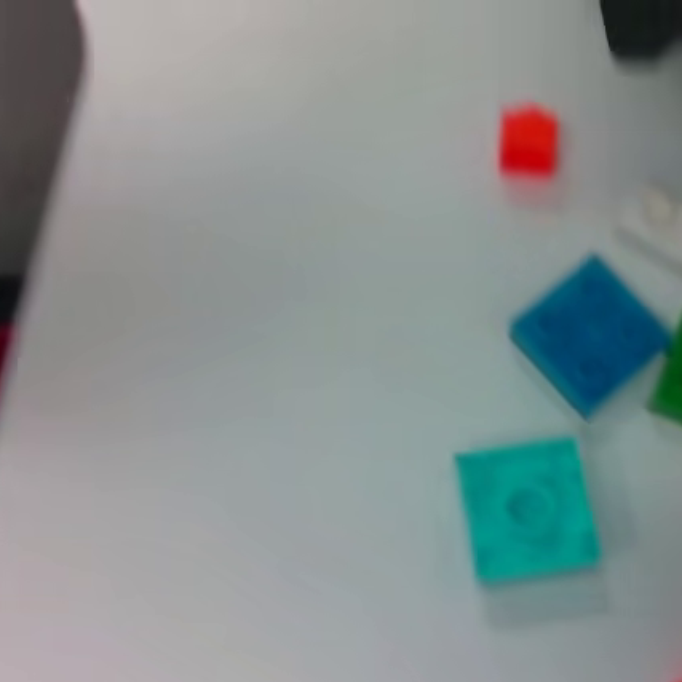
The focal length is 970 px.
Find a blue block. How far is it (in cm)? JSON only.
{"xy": [590, 334], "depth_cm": 23.8}
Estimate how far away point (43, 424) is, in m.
0.235
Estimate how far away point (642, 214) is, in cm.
25.4
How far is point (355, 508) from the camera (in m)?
0.234
